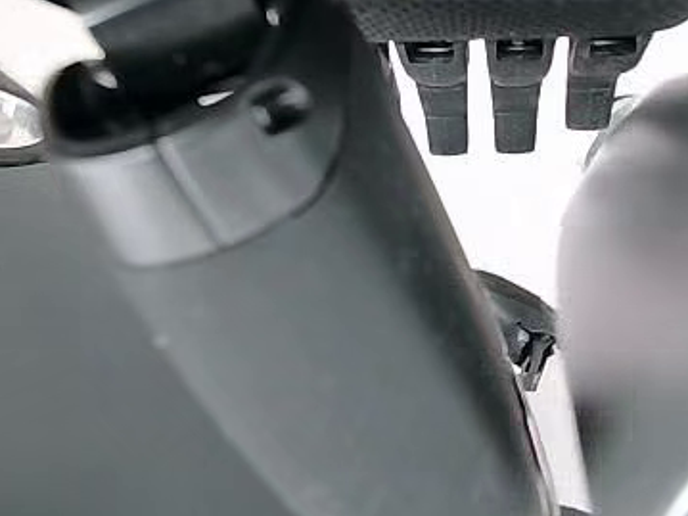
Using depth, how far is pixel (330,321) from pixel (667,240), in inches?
2.4
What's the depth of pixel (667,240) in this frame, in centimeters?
9.1
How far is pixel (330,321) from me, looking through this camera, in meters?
0.071
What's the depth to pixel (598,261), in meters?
0.103
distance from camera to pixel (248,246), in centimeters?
6.5
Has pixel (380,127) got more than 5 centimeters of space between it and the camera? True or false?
true
